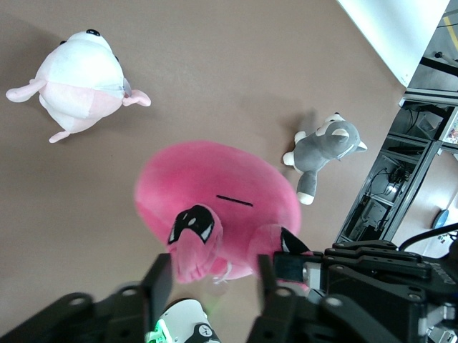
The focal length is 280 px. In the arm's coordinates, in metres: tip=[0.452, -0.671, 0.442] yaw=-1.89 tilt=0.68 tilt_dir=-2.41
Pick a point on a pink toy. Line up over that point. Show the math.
Pink toy: pixel (213, 201)
Going straight down, the gripper lands at: (177, 237)
Offset right in the picture ≈ 0.056 m
Offset up in the picture ≈ -0.008 m, after correcting for the viewing angle (in raw pixels, the point is above the landing spot)
Picture right, in the arm's axes = (cos(yaw), sin(yaw)) = (cos(-1.89), sin(-1.89)) = (-0.314, -0.949)
Picture up, in the arm's axes = (-sin(yaw), cos(yaw)) = (0.949, -0.314)
Move = offset right × picture right + offset up × picture up = 0.056 × (-0.314, -0.949) + (-0.008) × (0.949, -0.314) = (-0.025, -0.051) m
Target = tip + move = (0.452, -0.671) + (-0.025, -0.051) = (0.427, -0.722) m
Distance to move = √((-0.025)² + (-0.051)²) = 0.057 m
Lined up before the move (within 0.02 m)? 0.057 ≥ 0.02, so no
